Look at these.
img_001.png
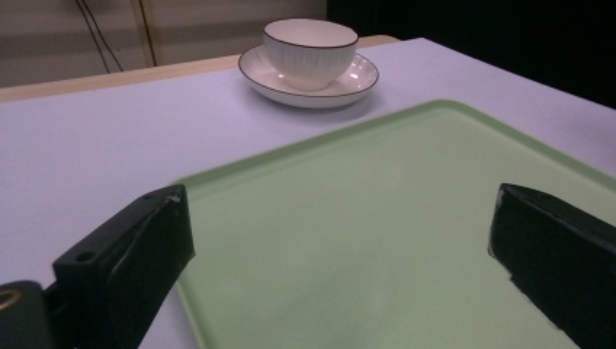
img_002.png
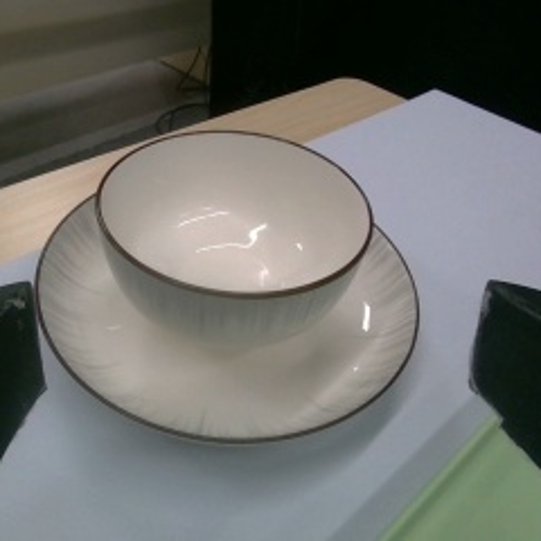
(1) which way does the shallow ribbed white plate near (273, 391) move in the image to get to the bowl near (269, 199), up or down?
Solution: up
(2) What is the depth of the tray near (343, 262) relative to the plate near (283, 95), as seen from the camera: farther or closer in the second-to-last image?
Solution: closer
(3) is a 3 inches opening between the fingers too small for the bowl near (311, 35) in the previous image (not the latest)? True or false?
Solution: true
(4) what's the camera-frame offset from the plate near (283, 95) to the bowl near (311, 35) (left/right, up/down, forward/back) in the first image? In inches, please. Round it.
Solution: 1 right, 4 up, 3 forward
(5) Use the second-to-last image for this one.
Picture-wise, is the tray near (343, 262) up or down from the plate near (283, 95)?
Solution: down
